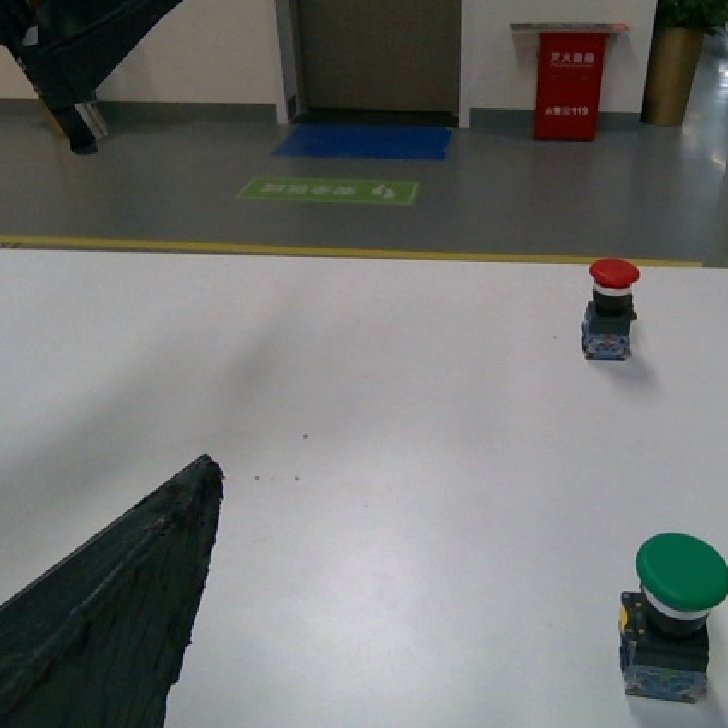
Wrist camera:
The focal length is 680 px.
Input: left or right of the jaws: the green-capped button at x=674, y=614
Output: Right.
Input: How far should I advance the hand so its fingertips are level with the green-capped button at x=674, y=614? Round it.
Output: Approx. 4 inches.
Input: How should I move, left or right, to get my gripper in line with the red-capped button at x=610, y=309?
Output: Right.
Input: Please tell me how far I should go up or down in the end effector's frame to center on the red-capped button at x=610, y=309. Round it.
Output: Down: 7 inches.
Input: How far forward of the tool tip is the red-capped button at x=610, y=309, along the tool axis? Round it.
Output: Approx. 15 inches.
